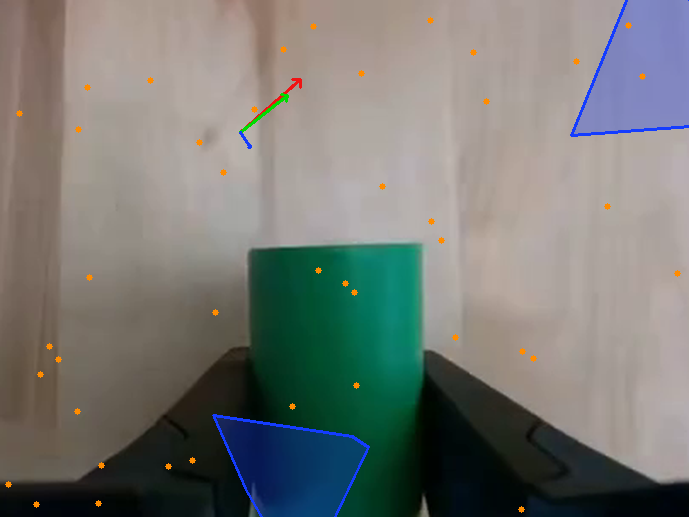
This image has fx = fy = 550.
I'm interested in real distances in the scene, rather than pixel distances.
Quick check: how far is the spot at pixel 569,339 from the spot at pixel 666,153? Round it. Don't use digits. six centimetres
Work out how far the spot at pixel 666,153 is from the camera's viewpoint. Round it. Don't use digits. sixteen centimetres
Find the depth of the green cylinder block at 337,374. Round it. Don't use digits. eight centimetres
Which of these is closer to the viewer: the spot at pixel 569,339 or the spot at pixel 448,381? the spot at pixel 448,381
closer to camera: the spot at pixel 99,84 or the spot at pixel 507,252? the spot at pixel 99,84
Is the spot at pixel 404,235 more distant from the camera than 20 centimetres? no
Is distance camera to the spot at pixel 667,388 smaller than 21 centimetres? yes
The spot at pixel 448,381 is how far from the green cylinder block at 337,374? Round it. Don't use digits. two centimetres
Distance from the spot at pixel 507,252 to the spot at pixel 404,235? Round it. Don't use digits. three centimetres
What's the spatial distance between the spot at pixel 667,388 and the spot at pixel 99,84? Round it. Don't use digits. sixteen centimetres
